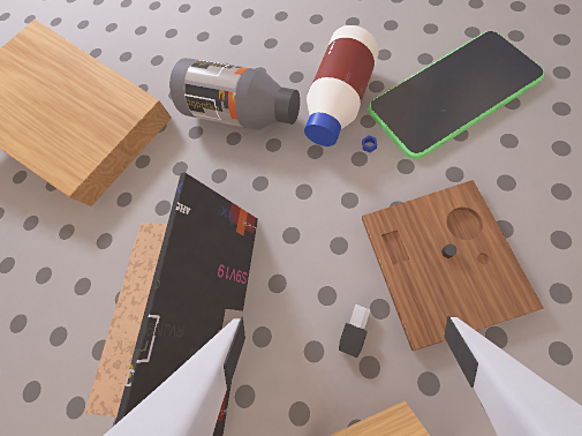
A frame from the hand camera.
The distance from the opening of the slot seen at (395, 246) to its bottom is 0.4 cm.
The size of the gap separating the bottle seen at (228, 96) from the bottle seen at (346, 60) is 0.8 cm.
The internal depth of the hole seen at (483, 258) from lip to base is 0.3 cm.
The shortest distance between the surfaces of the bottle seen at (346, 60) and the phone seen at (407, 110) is 0.9 cm.
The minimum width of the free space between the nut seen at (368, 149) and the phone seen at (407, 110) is 1.3 cm.
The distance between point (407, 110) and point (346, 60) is 7.2 cm.
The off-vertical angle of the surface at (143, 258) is 90°.
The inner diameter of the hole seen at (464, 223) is 2.8 cm.
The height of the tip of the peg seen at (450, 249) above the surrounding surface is 0.8 cm.
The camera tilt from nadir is 23°.
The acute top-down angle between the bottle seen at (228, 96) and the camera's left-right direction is 19°.
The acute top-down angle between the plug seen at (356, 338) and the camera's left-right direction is 67°.
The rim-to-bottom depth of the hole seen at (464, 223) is 0.6 cm.
